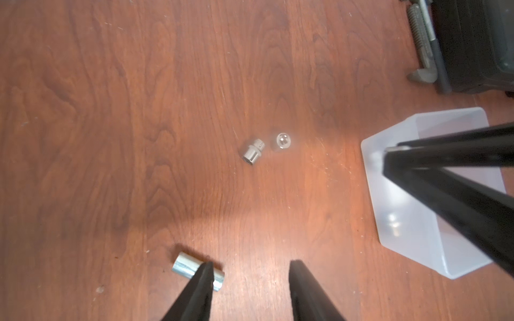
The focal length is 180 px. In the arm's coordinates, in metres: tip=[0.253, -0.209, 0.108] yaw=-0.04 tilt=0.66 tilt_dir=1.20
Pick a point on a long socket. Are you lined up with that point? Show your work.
Long socket: at (185, 266)
Where the gripper would land if it went straight down: (230, 230)
Gap right in the image ≈ -0.042 m
Gap up in the image ≈ -0.026 m
Image right, in the arm's axes = (cos(yaw), sin(yaw)) = (cos(-0.04), sin(-0.04)) = (0.999, -0.040)
Image up, in the arm's axes = (-sin(yaw), cos(yaw)) = (0.040, 0.999)
Move = gap right × image right + gap up × image up = -0.042 × (0.999, -0.040) + (-0.026) × (0.040, 0.999) = (-0.043, -0.024) m
Goal = tip + move = (0.253, -0.209) + (-0.043, -0.024) = (0.210, -0.233) m
Length of the move = √((-0.043)² + (-0.024)²) = 0.049 m
Lined up (within 0.02 m)? 0.049 ≥ 0.02, so no
